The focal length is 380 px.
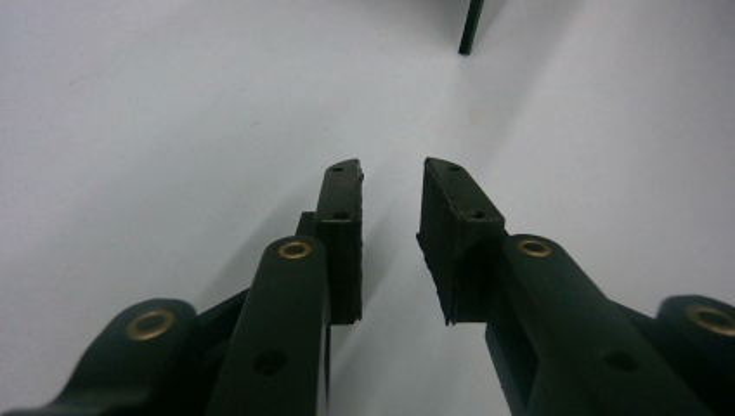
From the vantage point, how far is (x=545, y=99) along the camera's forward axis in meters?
0.174

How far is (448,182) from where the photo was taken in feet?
0.299

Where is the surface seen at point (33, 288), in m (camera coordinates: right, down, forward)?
(-0.091, 0.022, 0.102)

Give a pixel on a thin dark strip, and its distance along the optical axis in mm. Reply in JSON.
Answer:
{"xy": [470, 26], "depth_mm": 170}

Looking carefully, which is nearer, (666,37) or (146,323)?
(146,323)

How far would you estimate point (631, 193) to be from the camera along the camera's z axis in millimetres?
162

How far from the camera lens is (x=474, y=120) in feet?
0.522

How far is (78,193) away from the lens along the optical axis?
114 mm

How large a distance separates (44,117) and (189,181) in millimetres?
51

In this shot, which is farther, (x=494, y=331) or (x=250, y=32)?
(x=250, y=32)

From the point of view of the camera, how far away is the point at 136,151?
123 mm

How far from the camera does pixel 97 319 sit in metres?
0.102

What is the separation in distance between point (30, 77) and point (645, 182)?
0.243 metres

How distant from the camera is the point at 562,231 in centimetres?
14.6

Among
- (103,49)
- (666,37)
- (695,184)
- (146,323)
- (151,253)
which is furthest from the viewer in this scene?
(666,37)

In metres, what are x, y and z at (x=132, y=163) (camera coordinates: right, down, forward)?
(-0.076, -0.014, 0.121)

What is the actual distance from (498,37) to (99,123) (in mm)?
174

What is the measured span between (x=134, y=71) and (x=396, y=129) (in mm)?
98
